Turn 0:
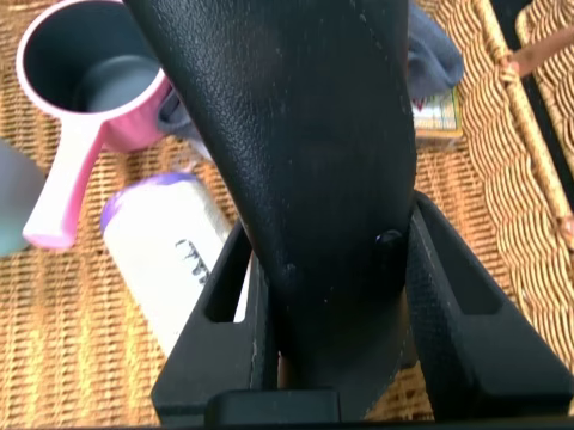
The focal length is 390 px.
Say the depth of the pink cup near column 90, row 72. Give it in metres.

~0.275 m

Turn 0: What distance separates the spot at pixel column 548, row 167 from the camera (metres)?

~0.213 m

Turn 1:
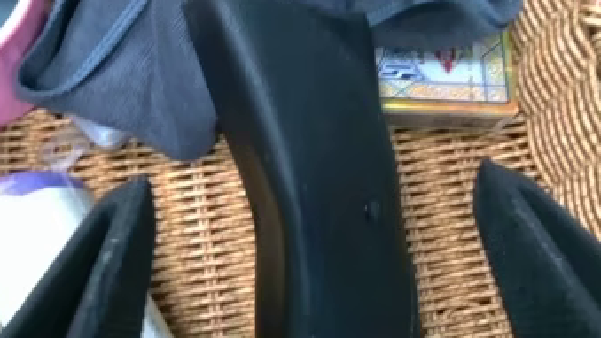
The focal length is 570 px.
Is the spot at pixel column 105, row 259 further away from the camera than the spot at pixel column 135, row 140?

nope

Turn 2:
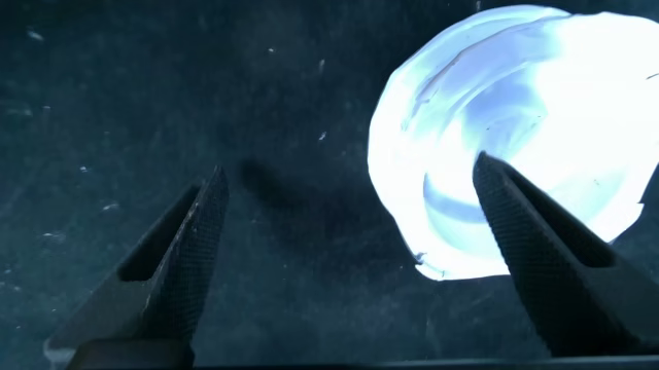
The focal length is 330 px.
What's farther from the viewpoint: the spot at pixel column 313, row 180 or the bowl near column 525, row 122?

the spot at pixel column 313, row 180

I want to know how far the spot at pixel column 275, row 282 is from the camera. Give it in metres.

~0.166 m

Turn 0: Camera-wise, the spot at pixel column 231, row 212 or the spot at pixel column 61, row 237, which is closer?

the spot at pixel column 61, row 237

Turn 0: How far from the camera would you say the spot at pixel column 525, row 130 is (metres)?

~0.222 m

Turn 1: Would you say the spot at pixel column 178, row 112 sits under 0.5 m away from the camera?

yep

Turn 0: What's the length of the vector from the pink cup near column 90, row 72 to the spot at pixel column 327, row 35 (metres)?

~0.258 m

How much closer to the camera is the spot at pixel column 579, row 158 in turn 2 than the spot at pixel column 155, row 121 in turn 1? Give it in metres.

0.104 m

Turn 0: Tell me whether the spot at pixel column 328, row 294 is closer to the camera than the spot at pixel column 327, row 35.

nope

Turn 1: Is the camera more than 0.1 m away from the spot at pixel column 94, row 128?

yep

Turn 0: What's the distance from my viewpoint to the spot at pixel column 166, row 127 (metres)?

~0.236 m

